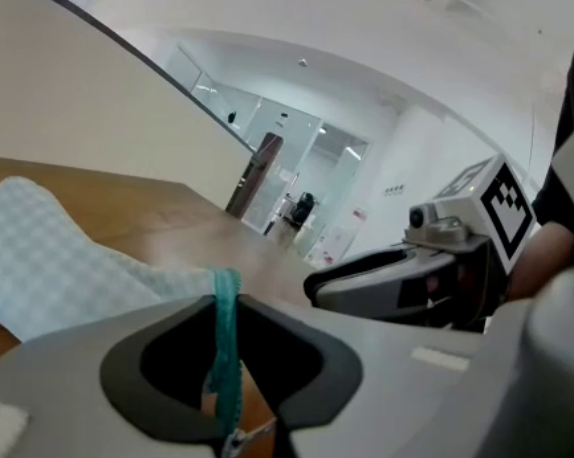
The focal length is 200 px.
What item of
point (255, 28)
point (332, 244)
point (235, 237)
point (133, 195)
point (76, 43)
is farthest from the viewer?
point (332, 244)

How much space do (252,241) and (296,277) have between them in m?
0.13

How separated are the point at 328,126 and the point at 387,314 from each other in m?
3.92

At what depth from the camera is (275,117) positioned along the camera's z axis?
341.8 centimetres

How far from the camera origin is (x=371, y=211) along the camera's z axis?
2.61 metres

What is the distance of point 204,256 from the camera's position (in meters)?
0.29

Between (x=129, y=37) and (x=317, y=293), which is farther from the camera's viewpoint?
(x=129, y=37)

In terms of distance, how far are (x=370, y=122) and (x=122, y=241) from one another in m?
3.92

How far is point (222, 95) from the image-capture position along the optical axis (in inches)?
133.22

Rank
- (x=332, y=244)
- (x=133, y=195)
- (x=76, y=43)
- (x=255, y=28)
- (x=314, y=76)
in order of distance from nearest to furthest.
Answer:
1. (x=76, y=43)
2. (x=133, y=195)
3. (x=255, y=28)
4. (x=332, y=244)
5. (x=314, y=76)

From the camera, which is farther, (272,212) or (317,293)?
(272,212)

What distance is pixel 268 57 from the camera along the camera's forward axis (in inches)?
116.60

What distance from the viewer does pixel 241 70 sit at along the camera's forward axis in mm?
3135

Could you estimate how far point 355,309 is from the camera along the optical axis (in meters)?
0.14

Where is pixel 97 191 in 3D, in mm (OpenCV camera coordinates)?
(-303, -54, 226)

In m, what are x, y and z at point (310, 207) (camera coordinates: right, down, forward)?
(0.496, -0.442, 4.192)

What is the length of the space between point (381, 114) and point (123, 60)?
3.93 meters

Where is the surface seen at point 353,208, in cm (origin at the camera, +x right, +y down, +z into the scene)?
(91.7, -26.7, 281.5)

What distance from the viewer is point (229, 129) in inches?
27.90

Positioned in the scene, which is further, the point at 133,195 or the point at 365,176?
the point at 365,176

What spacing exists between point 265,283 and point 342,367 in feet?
0.92

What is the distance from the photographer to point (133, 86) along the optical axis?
9.87 inches

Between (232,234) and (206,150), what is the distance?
1.258ft
